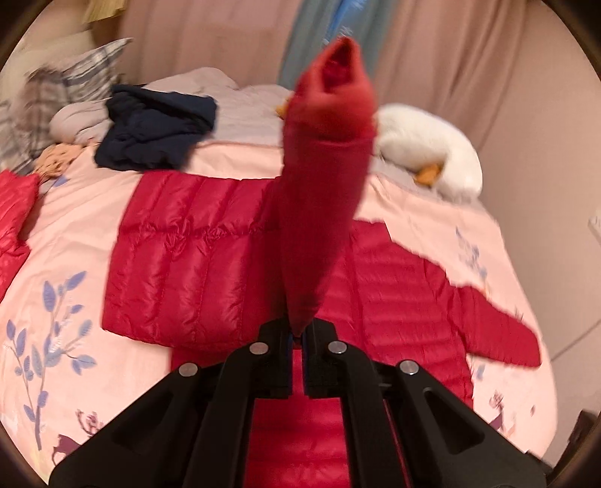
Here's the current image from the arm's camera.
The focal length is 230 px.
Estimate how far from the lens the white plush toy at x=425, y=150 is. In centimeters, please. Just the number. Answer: 59.5
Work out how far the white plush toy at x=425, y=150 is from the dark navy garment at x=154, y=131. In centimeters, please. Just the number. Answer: 72.9
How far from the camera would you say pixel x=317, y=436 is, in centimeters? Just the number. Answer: 17.0
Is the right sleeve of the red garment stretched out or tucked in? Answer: The sleeve on the right is stretched out across the bed.
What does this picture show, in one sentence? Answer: It shows a gripper handling a red padded garment on a bed with a printed sheet.
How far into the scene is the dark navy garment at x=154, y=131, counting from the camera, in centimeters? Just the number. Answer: 37.7
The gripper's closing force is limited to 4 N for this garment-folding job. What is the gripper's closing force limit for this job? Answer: The closing force limit is 4 N.
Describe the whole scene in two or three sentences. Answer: A black gripper reaches over a bed and holds up part of a red quilted jacket. The bed has a pale pink sheet printed with blue leafy sprigs, and on it are a dark navy garment, plaid fabric and a white plush toy. Curtains hang in the background.
